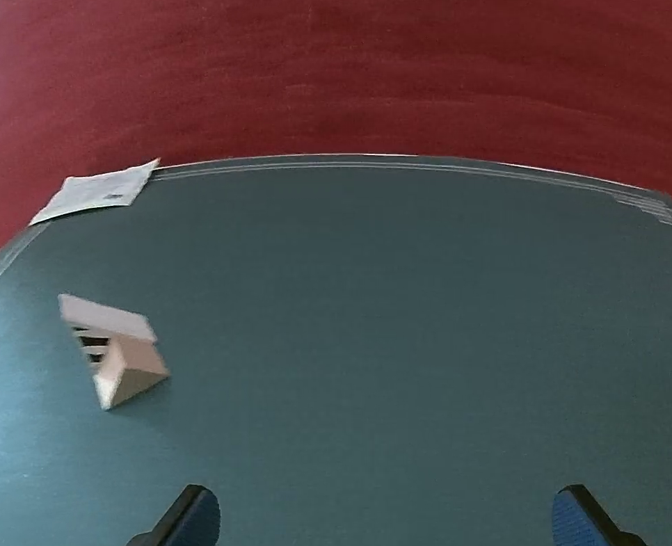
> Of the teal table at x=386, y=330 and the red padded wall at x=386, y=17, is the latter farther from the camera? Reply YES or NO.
YES
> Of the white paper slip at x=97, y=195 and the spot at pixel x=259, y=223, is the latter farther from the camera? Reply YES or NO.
NO
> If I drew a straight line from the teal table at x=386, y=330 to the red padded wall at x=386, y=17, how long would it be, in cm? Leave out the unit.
38.8
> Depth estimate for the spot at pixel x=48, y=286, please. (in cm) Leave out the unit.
28.7
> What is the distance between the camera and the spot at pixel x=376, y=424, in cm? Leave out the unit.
16.9
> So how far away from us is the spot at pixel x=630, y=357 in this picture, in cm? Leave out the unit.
19.3
